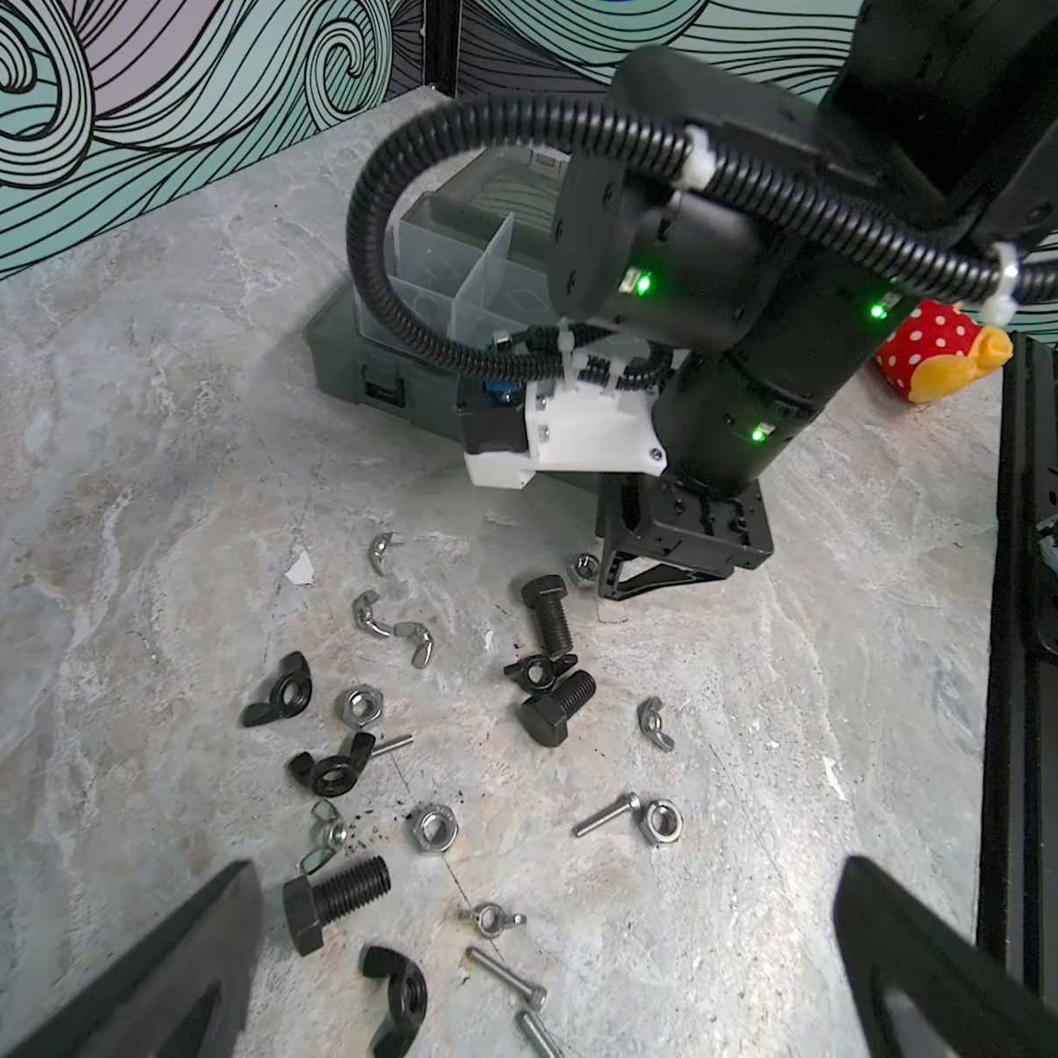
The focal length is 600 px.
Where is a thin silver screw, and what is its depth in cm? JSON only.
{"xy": [624, 806], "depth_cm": 29.8}
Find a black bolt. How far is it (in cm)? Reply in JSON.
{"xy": [318, 901], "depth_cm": 24.5}
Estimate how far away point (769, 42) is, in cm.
58.7
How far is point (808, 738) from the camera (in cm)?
33.8
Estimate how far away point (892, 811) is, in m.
0.32
